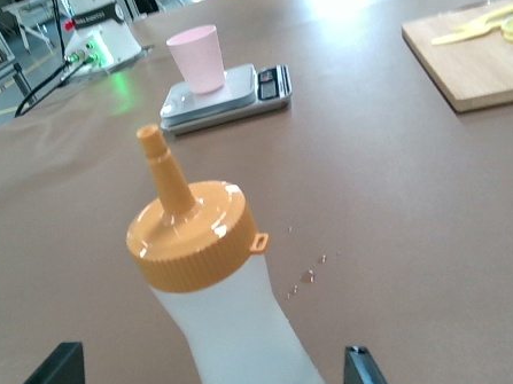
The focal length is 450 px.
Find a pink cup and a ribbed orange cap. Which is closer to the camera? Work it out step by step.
Pink cup: at (194, 48), depth ≈ 62.5 cm
Ribbed orange cap: at (194, 236), depth ≈ 16.7 cm
Comparison: 16.7 < 62.5
Closer to the camera: ribbed orange cap
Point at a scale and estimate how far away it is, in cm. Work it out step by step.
Location: (250, 93)
Opposite edges: (160, 112), (289, 79)
Apparent size = √((289 − 160)² + (112 − 79)²) = 133 px
Physical size ≈ 20.1 cm
Distance from the camera = focal length × physical size / apparent size = 450 × 20.1 / 133 = 68.0 cm
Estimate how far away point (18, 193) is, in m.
0.661
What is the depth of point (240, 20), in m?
1.221
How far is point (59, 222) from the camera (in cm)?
54.8
